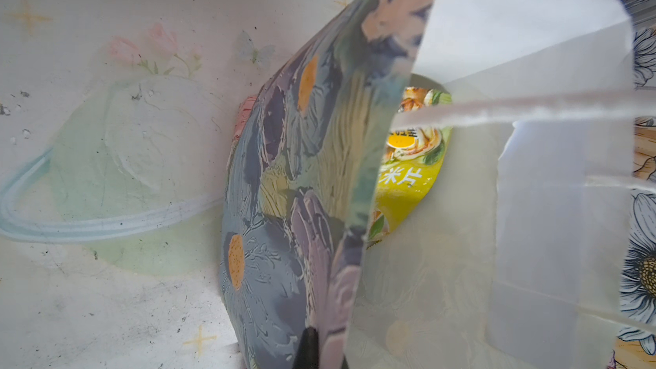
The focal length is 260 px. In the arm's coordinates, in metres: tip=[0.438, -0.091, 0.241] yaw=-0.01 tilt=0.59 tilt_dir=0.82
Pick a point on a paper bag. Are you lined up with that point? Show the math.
Paper bag: pixel (291, 210)
Where the gripper would land: (243, 236)
Offset right in the picture: about -0.006 m, after correcting for the viewing angle (in raw pixels, the point is right of the landing spot)
Offset up in the picture: about 0.044 m
Picture right, in the arm's axes = (cos(yaw), sin(yaw)) = (cos(-0.01), sin(-0.01)) = (1.000, -0.010)
Picture up, in the arm's axes = (-sin(yaw), cos(yaw)) = (0.010, 1.000)
Move = offset right * picture right + offset up * picture up = -0.006 * (1.000, -0.010) + 0.044 * (0.010, 1.000) = (-0.006, 0.044) m
New position = tip + move = (0.438, -0.091) + (-0.006, 0.044) = (0.432, -0.047) m
Length of the move = sqrt((-0.006)^2 + 0.044^2) = 0.044 m
Lined up (within 0.02 m)? 0.044 >= 0.02, so no
